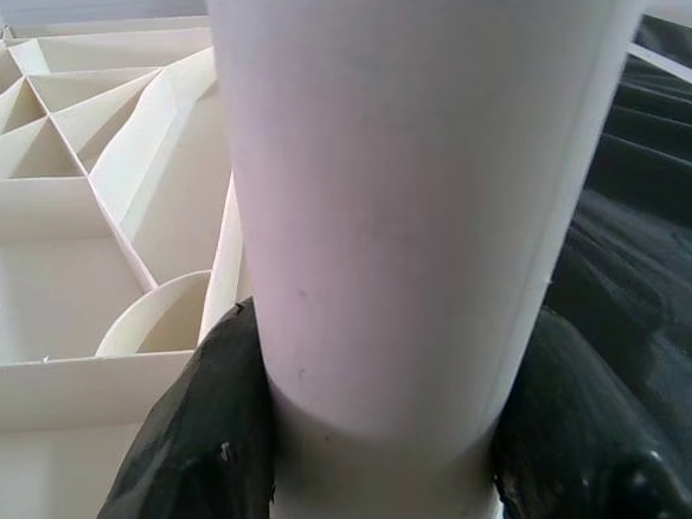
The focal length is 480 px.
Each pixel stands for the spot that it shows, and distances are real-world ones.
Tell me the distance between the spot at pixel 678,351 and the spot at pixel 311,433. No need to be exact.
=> Estimated: 19 cm.
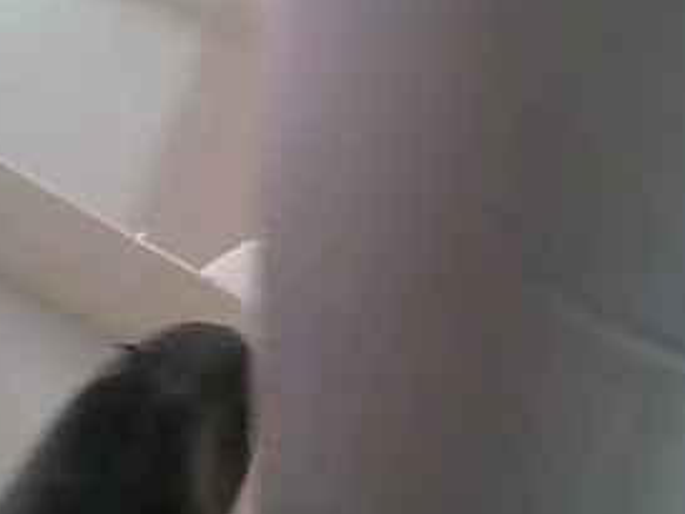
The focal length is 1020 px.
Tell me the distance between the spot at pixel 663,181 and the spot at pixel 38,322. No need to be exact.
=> Estimated: 15 cm.
